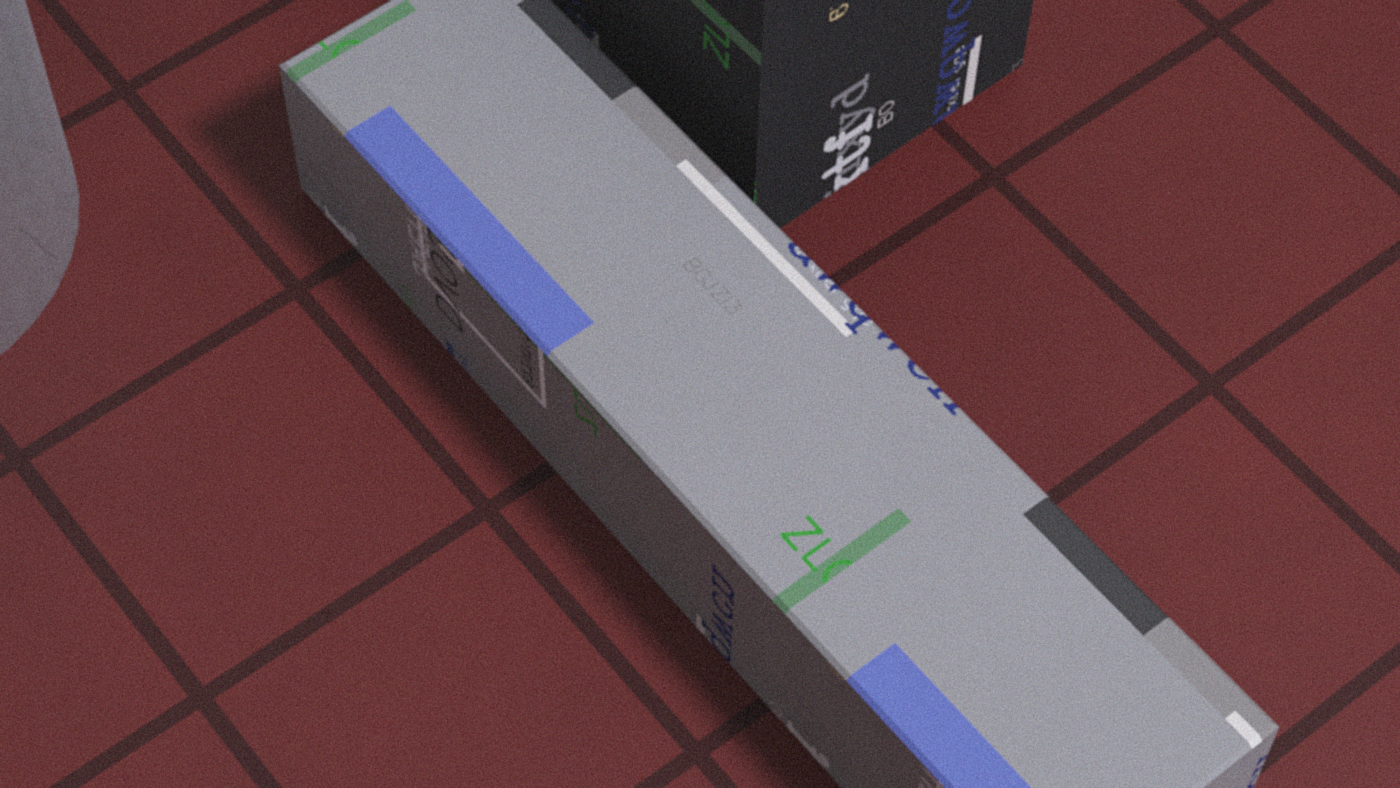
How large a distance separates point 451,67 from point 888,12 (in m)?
0.073

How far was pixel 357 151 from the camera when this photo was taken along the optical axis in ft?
1.514

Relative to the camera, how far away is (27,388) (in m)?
0.477

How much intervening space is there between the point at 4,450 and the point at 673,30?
0.132 meters

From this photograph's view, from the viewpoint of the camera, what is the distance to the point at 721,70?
46.4 cm

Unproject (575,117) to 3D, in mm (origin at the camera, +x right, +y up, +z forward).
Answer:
(-21, 46, 464)

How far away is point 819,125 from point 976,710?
0.118 m

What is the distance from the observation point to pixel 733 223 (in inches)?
17.84

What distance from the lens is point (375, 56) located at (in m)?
0.471

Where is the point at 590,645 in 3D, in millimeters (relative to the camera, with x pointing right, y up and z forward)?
(-18, -40, 452)

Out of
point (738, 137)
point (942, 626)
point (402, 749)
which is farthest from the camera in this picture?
point (738, 137)

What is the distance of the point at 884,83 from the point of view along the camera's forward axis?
0.485m

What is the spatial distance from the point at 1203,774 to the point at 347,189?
0.176m

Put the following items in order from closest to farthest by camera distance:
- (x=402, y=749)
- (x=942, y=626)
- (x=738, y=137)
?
(x=942, y=626), (x=402, y=749), (x=738, y=137)

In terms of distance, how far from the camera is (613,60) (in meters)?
0.497

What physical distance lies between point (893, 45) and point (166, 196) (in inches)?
5.19

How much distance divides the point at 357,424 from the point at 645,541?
5.7cm

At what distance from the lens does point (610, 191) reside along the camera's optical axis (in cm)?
45.6

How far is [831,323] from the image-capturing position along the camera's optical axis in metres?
0.443

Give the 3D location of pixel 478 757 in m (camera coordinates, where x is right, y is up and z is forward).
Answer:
(-0.035, -0.057, 0.441)

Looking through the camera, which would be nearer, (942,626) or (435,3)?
(942,626)

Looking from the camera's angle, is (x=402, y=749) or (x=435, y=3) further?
(x=435, y=3)
